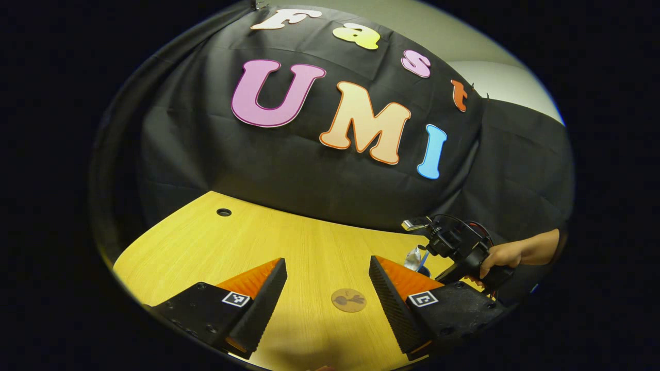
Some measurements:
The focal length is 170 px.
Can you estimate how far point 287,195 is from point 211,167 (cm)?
33.1 centimetres

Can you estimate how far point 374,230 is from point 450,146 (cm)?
69.0 centimetres

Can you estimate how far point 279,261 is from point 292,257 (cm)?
29.1 centimetres

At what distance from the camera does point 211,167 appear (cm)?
49.9 centimetres

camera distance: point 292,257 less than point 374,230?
yes

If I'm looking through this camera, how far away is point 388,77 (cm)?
52.9 centimetres

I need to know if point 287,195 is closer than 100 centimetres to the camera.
yes

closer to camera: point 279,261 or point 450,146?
point 279,261

